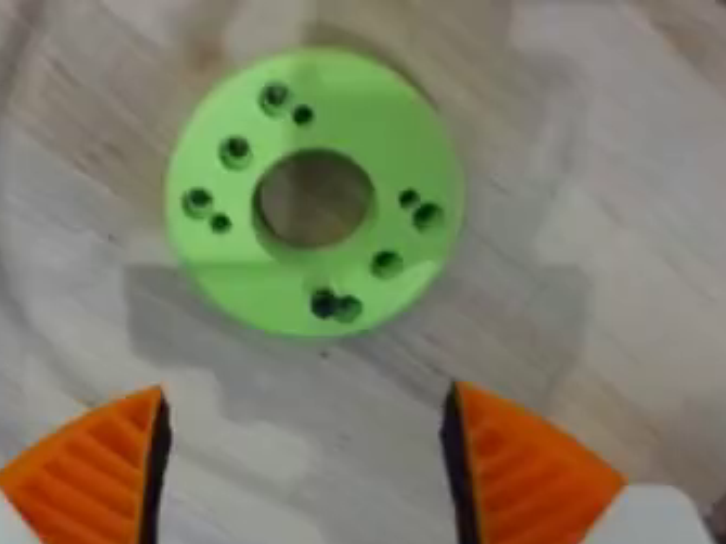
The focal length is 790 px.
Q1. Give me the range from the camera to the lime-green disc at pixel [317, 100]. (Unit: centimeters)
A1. The depth is 22.1 cm.

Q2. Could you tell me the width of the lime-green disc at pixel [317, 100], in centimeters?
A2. Around 8.6 cm, I'd say.

